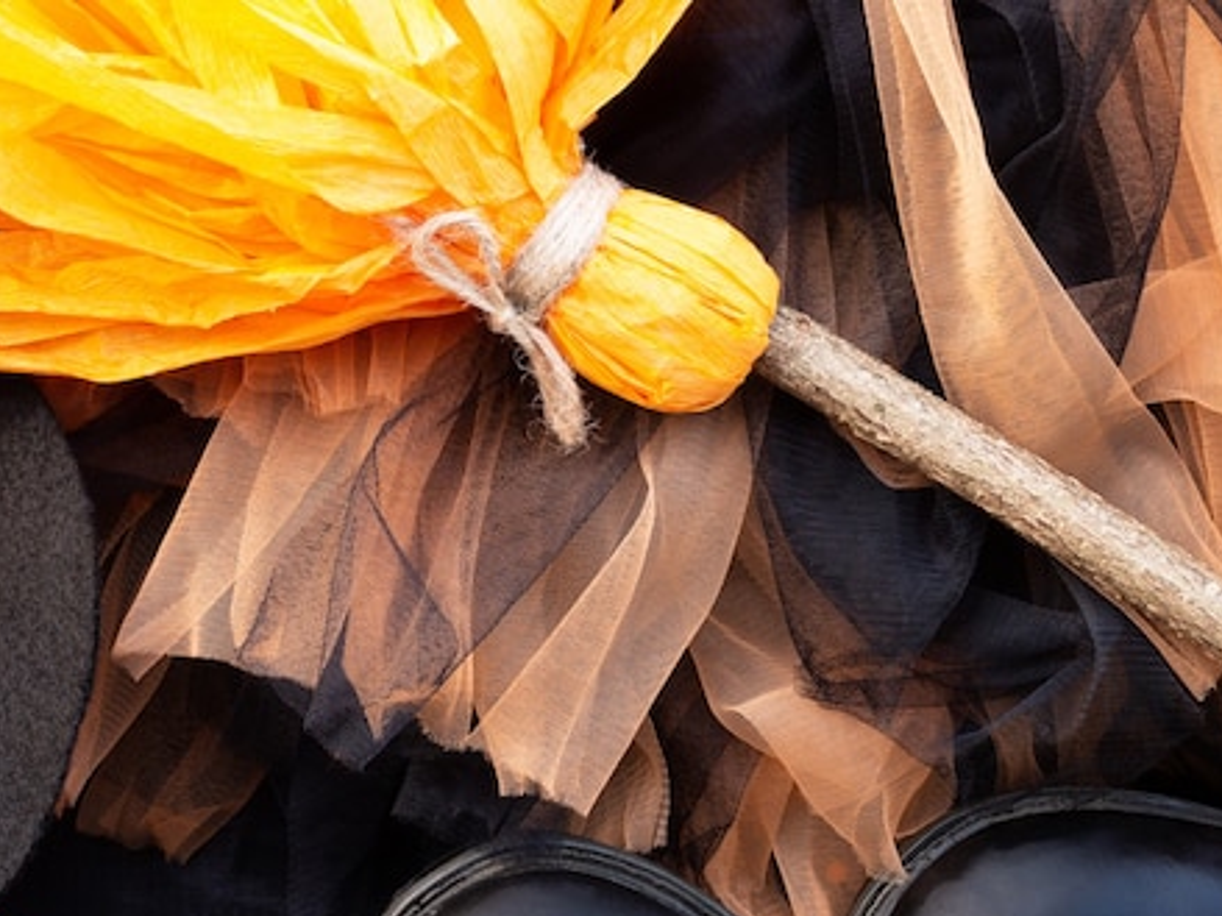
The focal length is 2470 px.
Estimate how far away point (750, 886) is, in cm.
68.5
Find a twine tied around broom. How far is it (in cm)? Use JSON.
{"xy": [524, 285], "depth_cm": 55.5}
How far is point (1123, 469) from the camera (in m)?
0.601
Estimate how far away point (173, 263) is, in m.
0.550
